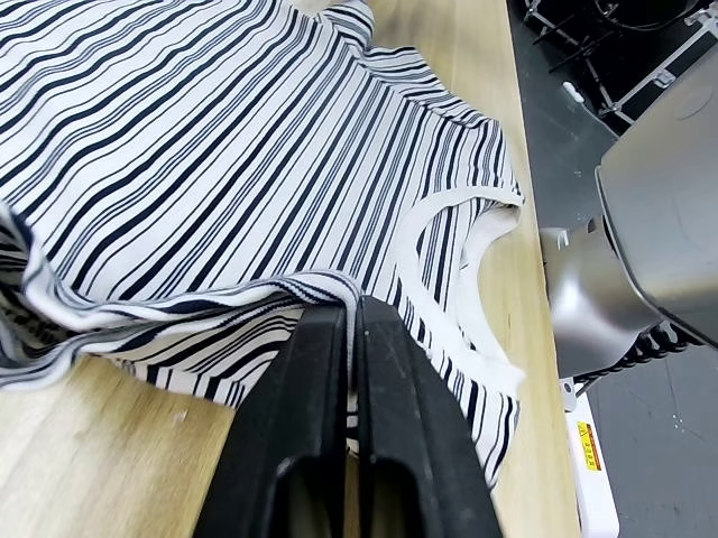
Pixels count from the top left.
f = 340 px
The real-world distance between pixel <145, 101> and pixel <631, 133> is approximately 0.307 m.
Of the two, pixel <631, 133> and pixel <173, 502>, the farther is pixel <631, 133>.
The estimated depth of pixel <125, 466> from the camera is 0.111 m.
Along the optical axis, pixel <589, 267> lies beyond pixel <95, 148> by 0.105 m.
The camera is separated from pixel <401, 193> by 0.222 m.
Measured point to point, pixel <401, 193> and pixel <95, 148> are 0.160 m apart.
The real-world distance between pixel <173, 502> and pixel <589, 267> is approximately 0.282 m.
